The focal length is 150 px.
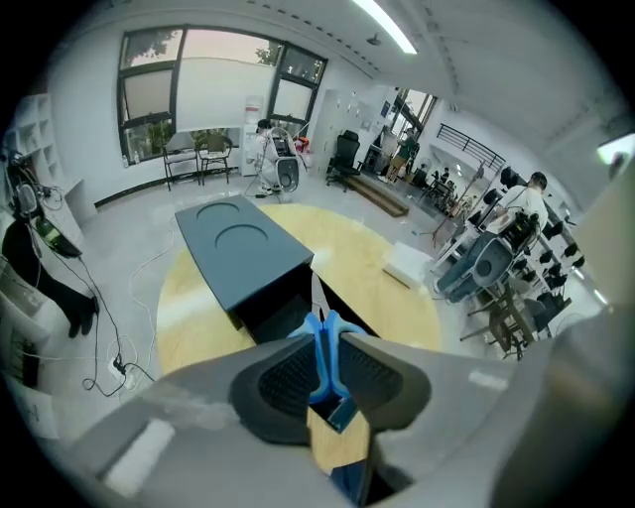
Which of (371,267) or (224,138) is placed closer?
(371,267)

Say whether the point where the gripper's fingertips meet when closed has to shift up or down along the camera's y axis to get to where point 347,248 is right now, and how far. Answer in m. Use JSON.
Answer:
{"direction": "up", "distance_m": 0.080}

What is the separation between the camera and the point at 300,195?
7.106 feet

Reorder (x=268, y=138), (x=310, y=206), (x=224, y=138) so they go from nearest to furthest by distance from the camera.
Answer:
(x=310, y=206) < (x=268, y=138) < (x=224, y=138)

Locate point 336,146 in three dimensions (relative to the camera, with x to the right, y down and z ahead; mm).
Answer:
(285, -2262, 2596)

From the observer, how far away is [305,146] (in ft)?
9.041

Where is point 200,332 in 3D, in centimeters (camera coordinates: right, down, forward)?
(-18.9, 11.6, 18.1)

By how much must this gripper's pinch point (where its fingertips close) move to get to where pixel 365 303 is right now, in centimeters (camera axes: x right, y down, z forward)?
(7.8, 3.6, 17.8)

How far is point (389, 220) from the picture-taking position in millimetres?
2472

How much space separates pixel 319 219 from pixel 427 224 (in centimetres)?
317.2

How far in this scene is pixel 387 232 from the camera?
6.983 feet

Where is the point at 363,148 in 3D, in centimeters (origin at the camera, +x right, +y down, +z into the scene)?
(95.9, -258.9, 298.5)

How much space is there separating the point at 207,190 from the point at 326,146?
230.1cm

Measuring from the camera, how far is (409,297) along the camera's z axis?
32.7 cm

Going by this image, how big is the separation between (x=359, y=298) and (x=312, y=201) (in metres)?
2.063

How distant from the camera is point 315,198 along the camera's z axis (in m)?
2.222

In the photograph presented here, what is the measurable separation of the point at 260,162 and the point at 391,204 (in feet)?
8.222

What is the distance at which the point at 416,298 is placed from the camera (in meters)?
0.331

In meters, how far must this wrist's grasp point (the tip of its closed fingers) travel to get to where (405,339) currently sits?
0.231

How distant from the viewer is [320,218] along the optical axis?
0.456 metres

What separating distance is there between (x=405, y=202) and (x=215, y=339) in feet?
11.847

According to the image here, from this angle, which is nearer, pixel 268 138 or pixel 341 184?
pixel 268 138

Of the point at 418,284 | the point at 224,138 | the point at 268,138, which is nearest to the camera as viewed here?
the point at 418,284

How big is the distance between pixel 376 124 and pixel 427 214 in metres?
2.785

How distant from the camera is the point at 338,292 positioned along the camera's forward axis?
291 mm

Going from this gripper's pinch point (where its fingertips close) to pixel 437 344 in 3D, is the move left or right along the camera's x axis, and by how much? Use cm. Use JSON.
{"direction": "right", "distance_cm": 24.0}
